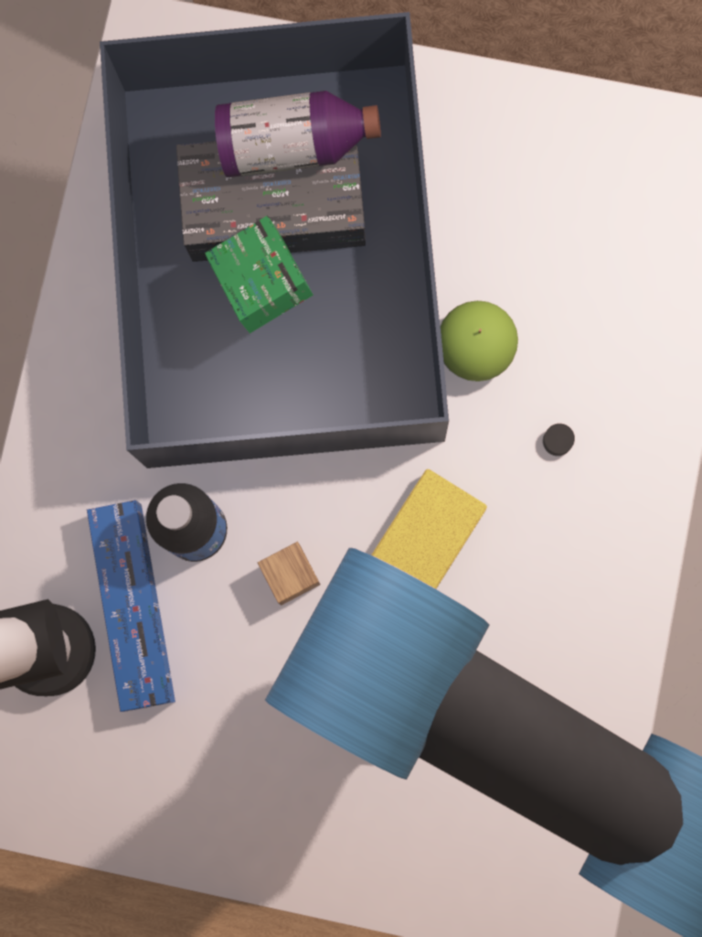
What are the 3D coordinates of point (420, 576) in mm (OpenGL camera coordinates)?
(67, -104, -1485)

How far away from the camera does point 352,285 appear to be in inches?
61.29

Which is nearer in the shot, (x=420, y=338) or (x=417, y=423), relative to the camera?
(x=417, y=423)

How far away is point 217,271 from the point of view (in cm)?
146.7

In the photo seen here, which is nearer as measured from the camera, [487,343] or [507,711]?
[507,711]

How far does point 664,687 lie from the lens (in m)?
2.428

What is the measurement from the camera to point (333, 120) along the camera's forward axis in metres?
1.433

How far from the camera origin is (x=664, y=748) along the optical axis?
3.537 ft

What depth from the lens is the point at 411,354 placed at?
60.81 inches

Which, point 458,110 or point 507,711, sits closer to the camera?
point 507,711

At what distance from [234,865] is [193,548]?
1.038 feet

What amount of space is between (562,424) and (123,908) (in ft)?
2.022

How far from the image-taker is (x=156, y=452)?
144.8cm

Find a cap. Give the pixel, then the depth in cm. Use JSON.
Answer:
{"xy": [558, 439], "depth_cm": 151.2}

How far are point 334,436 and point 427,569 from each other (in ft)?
0.534

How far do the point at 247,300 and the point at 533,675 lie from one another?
18.00 inches

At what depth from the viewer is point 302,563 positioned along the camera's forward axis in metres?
1.476

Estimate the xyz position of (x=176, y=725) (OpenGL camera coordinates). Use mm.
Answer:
(-171, -251, -1502)
